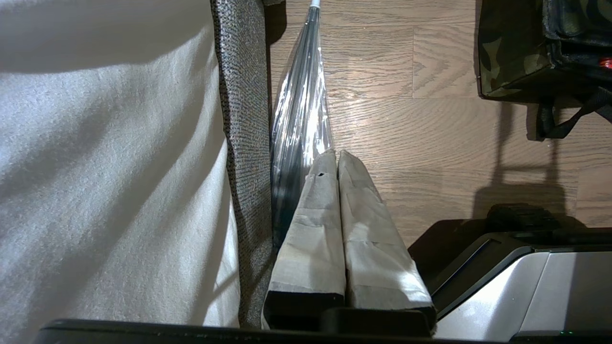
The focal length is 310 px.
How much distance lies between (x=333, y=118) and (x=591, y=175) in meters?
0.508

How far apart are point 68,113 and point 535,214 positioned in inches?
25.00

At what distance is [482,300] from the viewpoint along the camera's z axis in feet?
1.339

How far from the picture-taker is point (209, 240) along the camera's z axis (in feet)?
0.738

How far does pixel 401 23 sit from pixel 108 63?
55.0cm

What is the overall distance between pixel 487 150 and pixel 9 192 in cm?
66.6

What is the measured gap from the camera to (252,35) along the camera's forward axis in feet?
1.199

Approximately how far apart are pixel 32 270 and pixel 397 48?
1.964 ft

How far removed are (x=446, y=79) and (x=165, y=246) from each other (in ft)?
1.869

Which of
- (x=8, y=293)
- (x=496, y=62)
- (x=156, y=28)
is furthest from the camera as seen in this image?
(x=496, y=62)

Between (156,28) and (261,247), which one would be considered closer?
(156,28)

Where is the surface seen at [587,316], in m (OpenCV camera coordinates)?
(0.367, 0.182, 0.403)

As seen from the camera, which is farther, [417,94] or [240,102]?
[417,94]

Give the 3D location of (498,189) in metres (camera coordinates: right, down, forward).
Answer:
(0.377, 0.026, 0.606)

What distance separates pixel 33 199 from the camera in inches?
4.21

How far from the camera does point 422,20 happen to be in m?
0.561

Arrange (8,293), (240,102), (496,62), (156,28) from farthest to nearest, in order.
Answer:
(496,62) > (240,102) > (156,28) > (8,293)

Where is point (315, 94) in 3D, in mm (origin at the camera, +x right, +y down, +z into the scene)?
(16, -151, 570)

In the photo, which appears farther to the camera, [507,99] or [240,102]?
[507,99]

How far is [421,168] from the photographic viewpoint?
60.8 cm

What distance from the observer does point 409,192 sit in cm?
61.9

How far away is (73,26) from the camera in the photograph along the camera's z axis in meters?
0.124

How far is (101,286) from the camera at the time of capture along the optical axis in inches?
5.36
